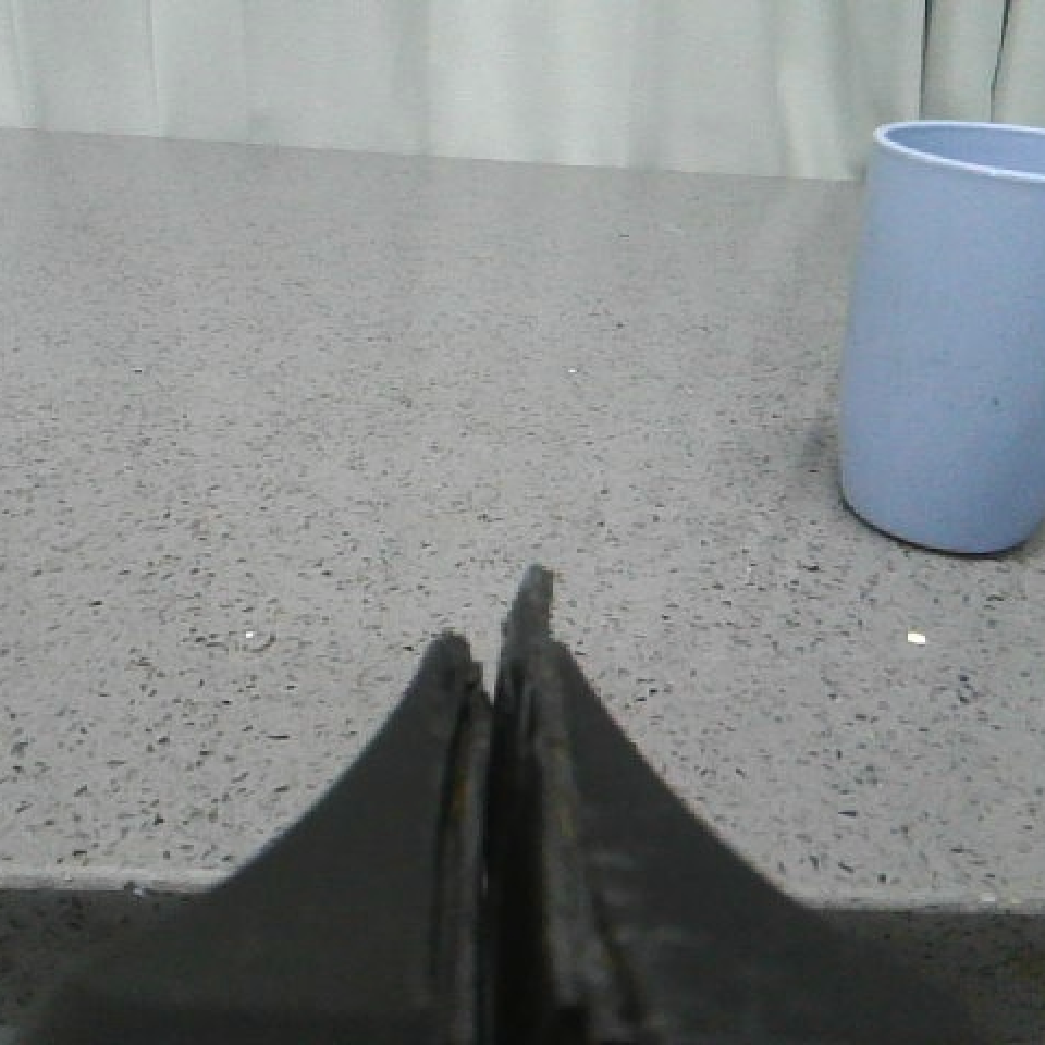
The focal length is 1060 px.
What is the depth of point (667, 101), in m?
0.742
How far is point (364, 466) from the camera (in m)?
0.325
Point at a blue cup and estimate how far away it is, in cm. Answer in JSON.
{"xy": [998, 332], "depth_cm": 26.1}
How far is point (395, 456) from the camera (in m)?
0.333
